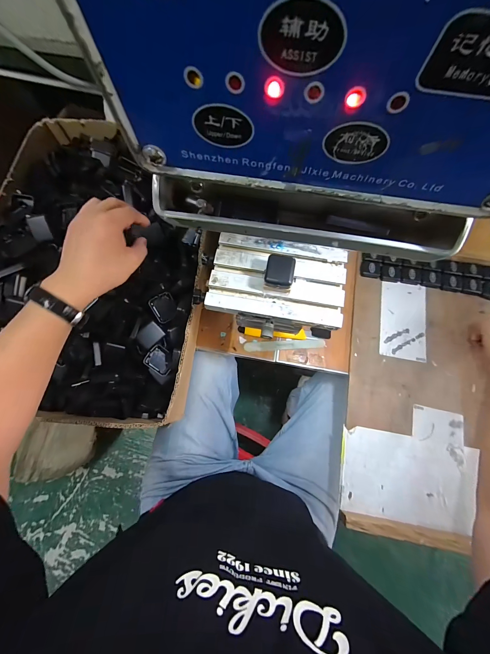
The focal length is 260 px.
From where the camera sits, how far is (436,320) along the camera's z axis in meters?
0.586

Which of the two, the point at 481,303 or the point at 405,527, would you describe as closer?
the point at 405,527

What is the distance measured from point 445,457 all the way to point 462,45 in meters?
0.639

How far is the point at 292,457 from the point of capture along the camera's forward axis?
0.611 m

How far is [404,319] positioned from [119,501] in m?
1.245

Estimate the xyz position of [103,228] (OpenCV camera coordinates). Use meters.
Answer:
(-0.171, -0.119, 0.312)

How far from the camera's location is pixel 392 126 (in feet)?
0.288

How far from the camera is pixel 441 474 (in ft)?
1.614

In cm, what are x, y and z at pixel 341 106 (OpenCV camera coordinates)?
(3.2, -7.2, 8.4)

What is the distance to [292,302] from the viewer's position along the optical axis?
37.3cm

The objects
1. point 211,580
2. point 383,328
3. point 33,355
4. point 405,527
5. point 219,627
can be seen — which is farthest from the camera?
point 383,328

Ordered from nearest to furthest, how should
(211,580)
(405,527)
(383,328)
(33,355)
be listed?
(211,580)
(33,355)
(405,527)
(383,328)

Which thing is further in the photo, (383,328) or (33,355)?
(383,328)

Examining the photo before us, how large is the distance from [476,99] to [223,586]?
0.338 meters

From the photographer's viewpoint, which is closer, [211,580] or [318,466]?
[211,580]

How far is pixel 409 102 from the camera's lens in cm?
8.0

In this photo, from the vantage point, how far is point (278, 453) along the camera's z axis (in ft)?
2.054

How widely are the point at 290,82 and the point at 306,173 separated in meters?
0.035

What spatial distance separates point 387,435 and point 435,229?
48.1cm

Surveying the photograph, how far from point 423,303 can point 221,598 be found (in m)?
0.634

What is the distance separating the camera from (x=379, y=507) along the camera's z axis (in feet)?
1.569

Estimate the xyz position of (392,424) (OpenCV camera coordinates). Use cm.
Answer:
(29.6, 19.5, 52.1)

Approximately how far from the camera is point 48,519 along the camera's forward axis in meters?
1.033
